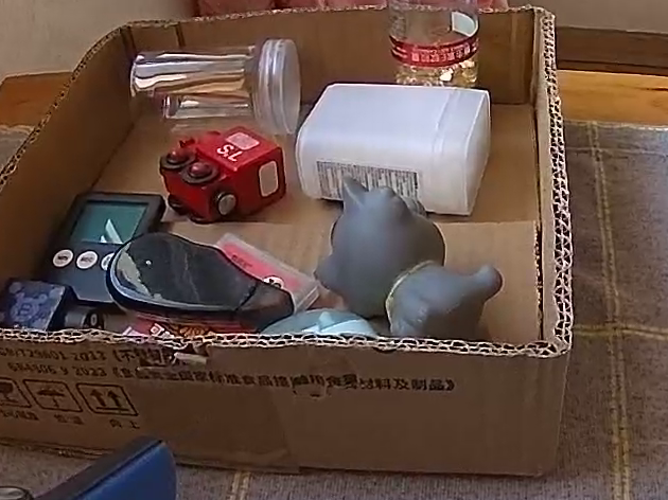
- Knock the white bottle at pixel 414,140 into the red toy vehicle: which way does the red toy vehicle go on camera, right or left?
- Left
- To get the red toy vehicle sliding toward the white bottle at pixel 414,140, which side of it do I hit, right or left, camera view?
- Left
